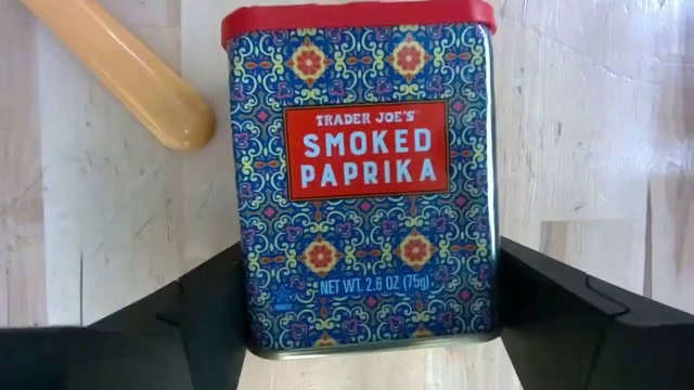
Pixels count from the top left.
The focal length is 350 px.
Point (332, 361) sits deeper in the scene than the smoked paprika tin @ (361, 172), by 4.7cm.
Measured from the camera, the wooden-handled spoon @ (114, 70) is 11.0cm away.
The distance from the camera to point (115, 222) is 11.7cm.
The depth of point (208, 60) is 11.7cm.
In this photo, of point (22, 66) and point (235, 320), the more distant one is point (22, 66).
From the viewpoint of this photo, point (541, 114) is 12.7cm away.
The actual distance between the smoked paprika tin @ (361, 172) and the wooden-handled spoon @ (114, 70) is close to 8.9cm.
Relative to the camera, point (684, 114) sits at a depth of 13.2cm.
